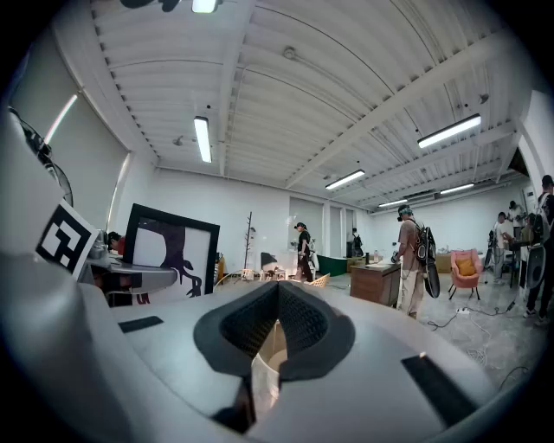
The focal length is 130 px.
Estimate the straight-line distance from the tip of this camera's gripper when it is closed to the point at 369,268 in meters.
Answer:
1.877

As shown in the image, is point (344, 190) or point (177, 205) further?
point (344, 190)

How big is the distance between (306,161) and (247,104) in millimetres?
1778

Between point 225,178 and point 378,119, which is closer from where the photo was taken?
point 378,119

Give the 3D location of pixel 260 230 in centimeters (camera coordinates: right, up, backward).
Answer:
(-51.0, -39.5, -366.7)

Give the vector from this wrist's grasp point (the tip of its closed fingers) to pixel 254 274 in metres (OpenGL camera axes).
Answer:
(-0.637, -1.565, -3.322)

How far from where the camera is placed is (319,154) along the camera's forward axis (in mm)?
2462

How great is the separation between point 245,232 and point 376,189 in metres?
4.448

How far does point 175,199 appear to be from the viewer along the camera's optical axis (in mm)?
2945

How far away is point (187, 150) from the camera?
248.0 centimetres

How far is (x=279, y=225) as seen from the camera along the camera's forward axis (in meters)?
3.914

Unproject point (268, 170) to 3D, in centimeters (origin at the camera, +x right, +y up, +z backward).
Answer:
(-24.9, 125.0, -337.6)

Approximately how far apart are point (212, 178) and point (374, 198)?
5.717 m

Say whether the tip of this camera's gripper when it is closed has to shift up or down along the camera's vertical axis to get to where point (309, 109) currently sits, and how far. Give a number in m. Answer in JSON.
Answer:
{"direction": "up", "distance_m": 1.573}

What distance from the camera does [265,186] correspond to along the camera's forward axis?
3954 mm

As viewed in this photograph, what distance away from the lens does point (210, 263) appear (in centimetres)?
21.4

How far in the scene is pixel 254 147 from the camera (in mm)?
2470

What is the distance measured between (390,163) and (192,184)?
5.035 meters

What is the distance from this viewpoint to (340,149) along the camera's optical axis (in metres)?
2.023

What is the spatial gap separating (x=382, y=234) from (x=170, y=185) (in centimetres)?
768.5

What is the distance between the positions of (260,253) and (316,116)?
3342mm

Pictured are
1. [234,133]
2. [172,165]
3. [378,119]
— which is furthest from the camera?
[172,165]

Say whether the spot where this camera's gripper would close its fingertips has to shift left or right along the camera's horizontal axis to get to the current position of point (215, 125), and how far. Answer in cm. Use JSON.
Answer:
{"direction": "left", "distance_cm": 107.1}

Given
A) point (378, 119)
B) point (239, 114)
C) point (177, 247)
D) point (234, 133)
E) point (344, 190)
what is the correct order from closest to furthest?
point (177, 247), point (378, 119), point (239, 114), point (234, 133), point (344, 190)

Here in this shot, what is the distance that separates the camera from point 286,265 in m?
3.561

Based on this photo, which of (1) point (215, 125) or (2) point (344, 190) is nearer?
(1) point (215, 125)

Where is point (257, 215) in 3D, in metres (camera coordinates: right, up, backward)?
(-0.590, 0.023, -3.711)
